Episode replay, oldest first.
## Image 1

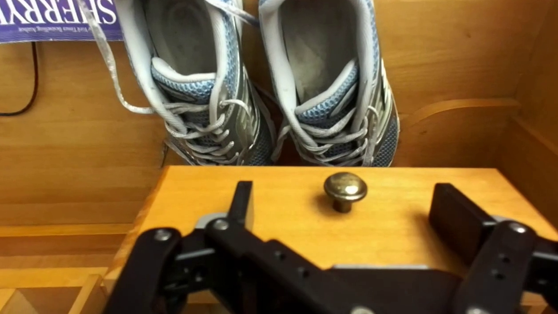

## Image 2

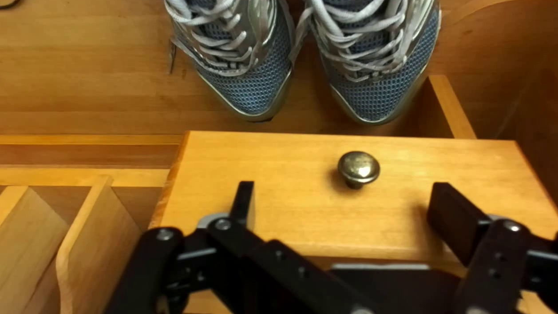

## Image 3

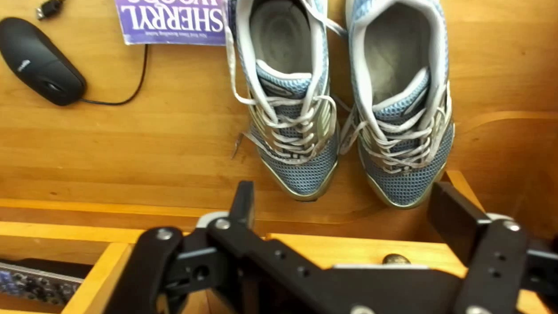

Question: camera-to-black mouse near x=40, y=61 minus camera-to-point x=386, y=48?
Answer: About 0.067 m.

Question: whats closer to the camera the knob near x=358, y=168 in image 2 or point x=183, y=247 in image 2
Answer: The closer one is point x=183, y=247 in image 2.

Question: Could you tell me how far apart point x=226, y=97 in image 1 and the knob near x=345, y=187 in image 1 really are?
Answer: 0.107 m

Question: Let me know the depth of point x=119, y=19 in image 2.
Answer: About 0.325 m.

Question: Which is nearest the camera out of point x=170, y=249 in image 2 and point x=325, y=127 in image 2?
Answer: Point x=170, y=249 in image 2 is nearer the lens.

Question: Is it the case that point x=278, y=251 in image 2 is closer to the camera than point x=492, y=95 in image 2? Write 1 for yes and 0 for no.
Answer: 1

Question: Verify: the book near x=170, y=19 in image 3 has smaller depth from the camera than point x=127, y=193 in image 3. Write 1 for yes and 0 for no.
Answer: 1

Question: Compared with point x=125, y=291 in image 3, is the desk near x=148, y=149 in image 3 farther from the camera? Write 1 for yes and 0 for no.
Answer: 1

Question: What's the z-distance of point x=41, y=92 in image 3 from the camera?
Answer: About 0.393 m.

